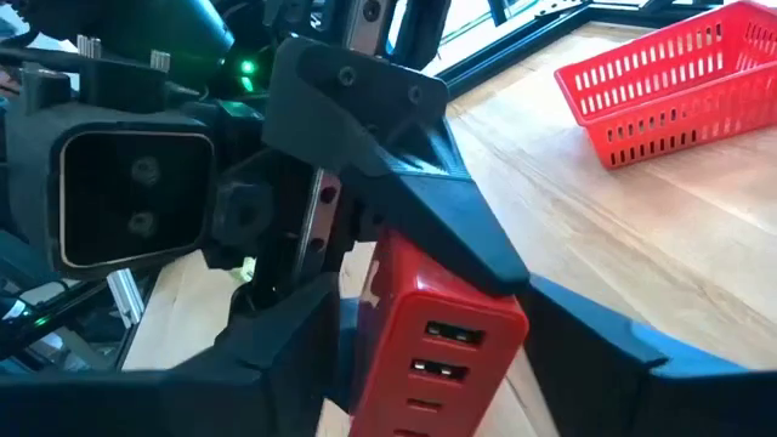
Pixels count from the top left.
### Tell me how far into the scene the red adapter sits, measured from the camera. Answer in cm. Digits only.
7.8

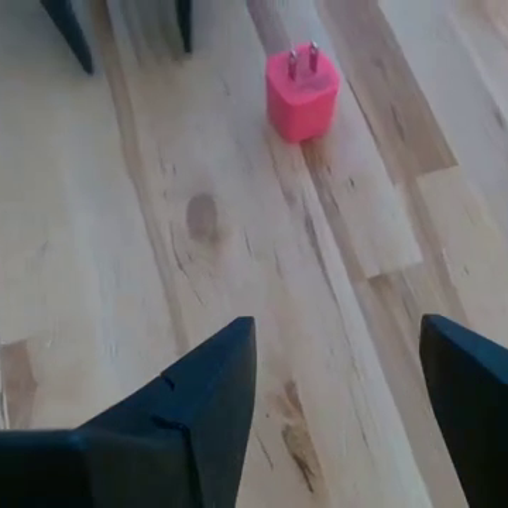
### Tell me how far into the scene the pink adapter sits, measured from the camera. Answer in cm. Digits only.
24.1

